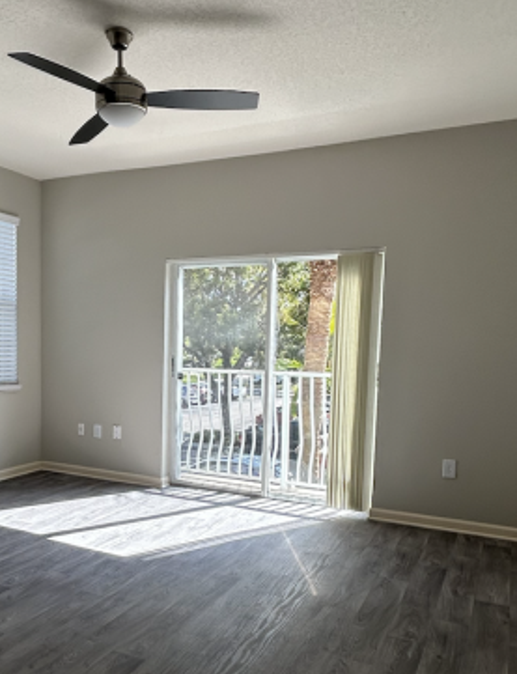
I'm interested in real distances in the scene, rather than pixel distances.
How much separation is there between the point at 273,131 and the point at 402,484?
260 cm

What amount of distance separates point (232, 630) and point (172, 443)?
257 centimetres

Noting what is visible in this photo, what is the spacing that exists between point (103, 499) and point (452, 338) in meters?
2.81

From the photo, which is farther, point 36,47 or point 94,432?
point 94,432

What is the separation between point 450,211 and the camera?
4057 millimetres

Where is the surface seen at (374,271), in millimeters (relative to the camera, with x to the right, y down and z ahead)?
(775, -432, 4235)

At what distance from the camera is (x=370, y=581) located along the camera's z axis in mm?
3019

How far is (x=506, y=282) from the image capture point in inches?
154

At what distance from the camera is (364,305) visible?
13.9 ft

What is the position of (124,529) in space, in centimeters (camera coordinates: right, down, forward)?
(-90, 128, 362)

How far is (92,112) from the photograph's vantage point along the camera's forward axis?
12.1 ft

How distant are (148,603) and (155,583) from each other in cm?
23

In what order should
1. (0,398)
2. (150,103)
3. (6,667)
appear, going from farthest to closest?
1. (0,398)
2. (150,103)
3. (6,667)

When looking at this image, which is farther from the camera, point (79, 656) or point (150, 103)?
point (150, 103)

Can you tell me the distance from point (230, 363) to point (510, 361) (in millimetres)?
2147

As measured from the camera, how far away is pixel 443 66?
3.19 metres

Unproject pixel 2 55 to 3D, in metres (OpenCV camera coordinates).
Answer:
(-1.33, -1.43, 2.94)

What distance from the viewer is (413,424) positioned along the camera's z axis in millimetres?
4090

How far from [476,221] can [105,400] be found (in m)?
3.24

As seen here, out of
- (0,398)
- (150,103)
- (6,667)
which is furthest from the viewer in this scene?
(0,398)

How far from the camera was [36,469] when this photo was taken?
5157 millimetres

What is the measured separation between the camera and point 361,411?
4198 mm

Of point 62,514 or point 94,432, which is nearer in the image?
point 62,514
